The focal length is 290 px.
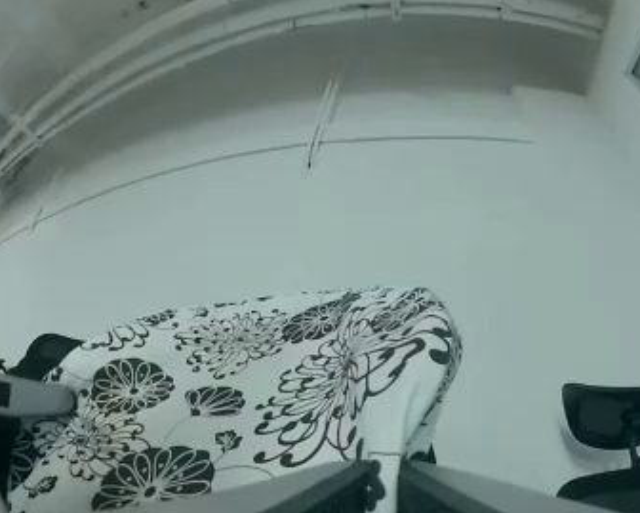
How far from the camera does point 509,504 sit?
46mm

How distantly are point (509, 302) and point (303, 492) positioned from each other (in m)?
0.263

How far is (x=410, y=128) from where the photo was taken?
0.419 metres

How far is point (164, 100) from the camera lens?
686mm

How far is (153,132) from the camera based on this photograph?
0.602 metres

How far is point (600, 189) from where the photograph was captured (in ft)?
0.965

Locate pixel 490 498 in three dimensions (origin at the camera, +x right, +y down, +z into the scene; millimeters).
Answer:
(44, 64, 50)

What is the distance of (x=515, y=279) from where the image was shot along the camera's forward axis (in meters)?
0.253

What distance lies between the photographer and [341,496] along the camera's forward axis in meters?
0.067

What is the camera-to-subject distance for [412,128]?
1.371 ft

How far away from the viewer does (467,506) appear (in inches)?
1.91

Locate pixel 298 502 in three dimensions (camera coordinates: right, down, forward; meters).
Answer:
(-0.009, 0.064, 0.060)

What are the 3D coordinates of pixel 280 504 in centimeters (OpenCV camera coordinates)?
(-1.4, 6.4, 5.9)
